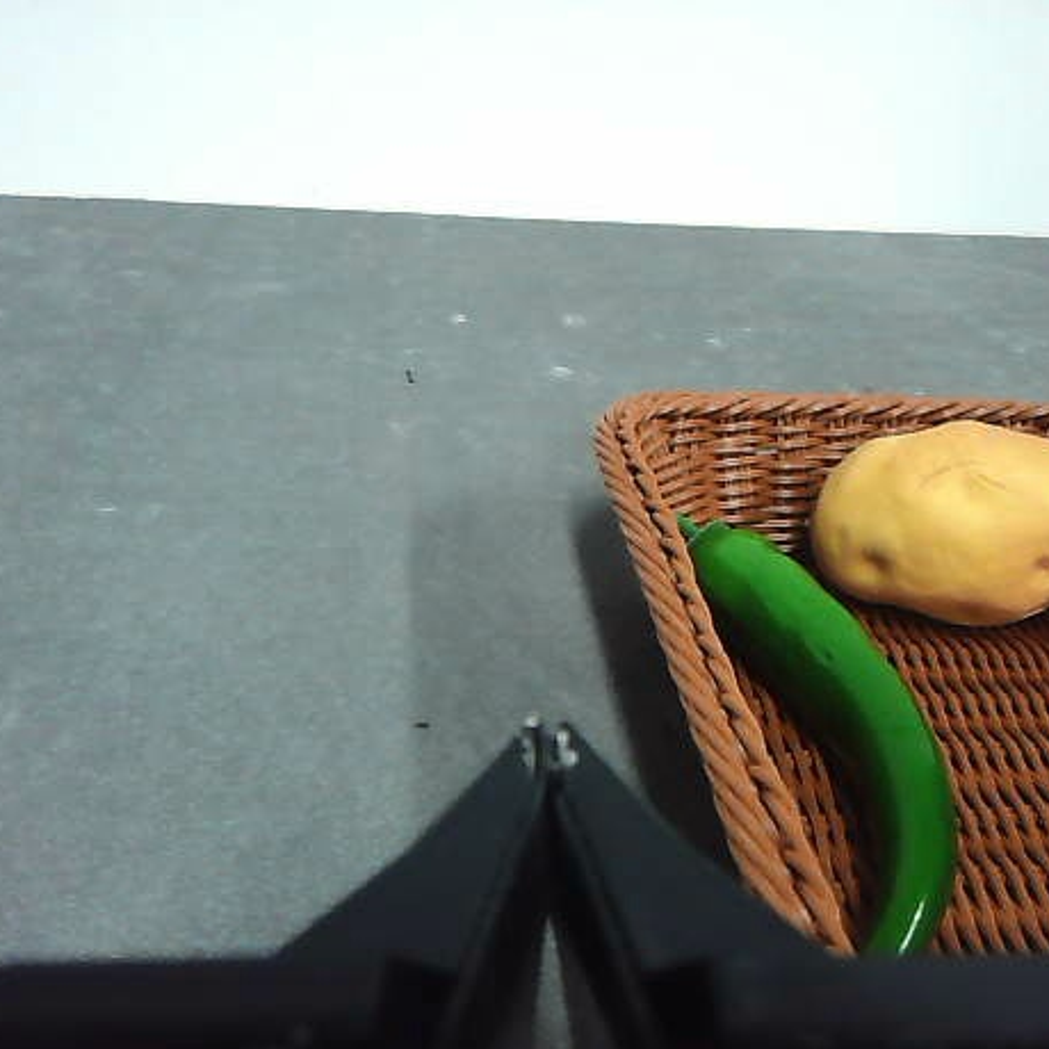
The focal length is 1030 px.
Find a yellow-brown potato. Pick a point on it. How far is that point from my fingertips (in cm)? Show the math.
Where the fingertips would meet: at (547, 758), depth ≈ 13.3 cm
Yellow-brown potato: at (965, 523), depth ≈ 31.1 cm
Ahead = object depth - fingertip depth = 31.1 - 13.3 = 17.8 cm
Right of the fingertips ≈ 12.5 cm
Down from the fingertips ≈ -3.5 cm
Distance = √(ahead² + right² + down²) = √(17.8² + 12.5² + (-3.5)²) = 22.0 cm
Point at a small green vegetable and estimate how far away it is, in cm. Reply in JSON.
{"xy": [797, 632], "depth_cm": 29.3}
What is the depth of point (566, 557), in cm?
38.5
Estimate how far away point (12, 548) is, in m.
0.359
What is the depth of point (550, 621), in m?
0.351
